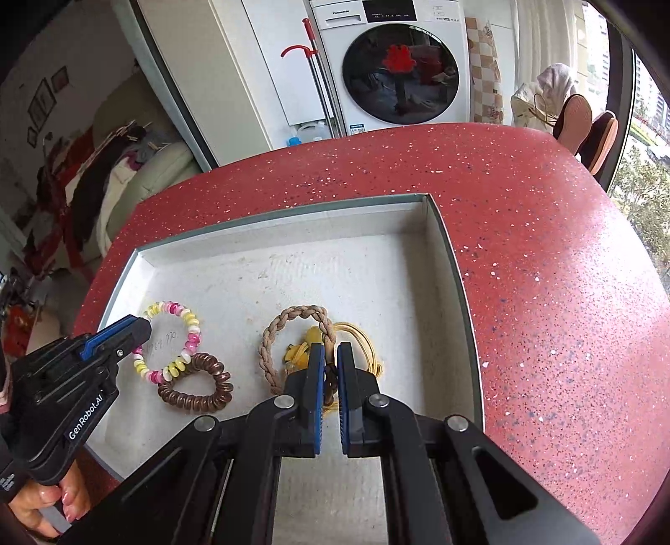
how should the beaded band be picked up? grip it gently, without yanking the beads
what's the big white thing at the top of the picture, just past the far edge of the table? it's a front-loading washing machine with a dark round door.
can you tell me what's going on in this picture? a black gripper is reaching over a shallow tray of hair ties and bracelet-like bands on a red speckled table, with a washing machine in the background.
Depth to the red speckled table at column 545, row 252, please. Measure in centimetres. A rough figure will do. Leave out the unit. 15
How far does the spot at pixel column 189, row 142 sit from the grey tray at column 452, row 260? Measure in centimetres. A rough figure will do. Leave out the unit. 114
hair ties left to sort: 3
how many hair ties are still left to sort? there are 3 hair ties left to sort.
